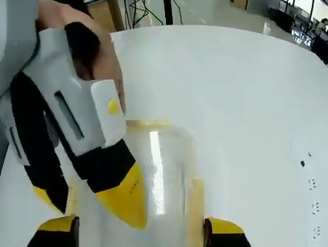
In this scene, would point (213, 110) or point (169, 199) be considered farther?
point (213, 110)

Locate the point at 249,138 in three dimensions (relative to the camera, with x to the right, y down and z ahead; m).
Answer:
(0.136, 0.019, 0.231)

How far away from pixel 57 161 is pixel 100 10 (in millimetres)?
1815

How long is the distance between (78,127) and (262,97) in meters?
0.325

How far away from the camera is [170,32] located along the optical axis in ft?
1.463

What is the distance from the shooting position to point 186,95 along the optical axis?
282 millimetres

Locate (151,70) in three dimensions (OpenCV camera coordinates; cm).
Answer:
(-2.3, -11.2, 32.8)

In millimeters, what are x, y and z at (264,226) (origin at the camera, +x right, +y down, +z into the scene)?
(143, 129, 154)

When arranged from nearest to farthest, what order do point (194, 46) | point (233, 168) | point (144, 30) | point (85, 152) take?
point (85, 152) → point (233, 168) → point (194, 46) → point (144, 30)

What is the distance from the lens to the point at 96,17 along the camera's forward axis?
4.522 feet

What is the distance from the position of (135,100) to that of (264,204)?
263 millimetres

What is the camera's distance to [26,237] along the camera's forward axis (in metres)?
0.133

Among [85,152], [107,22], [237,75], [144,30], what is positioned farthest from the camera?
[107,22]

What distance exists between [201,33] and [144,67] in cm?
24.5

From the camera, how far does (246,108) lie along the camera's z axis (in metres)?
0.265

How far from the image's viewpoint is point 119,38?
0.445 m

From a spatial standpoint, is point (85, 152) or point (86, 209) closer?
point (85, 152)

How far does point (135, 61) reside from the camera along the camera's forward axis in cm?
35.3

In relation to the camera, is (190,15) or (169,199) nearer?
(169,199)

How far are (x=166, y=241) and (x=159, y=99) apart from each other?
0.716 ft

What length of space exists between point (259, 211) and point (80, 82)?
23.8 centimetres

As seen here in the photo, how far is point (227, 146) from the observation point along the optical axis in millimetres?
224

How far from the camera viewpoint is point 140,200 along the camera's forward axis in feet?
0.300
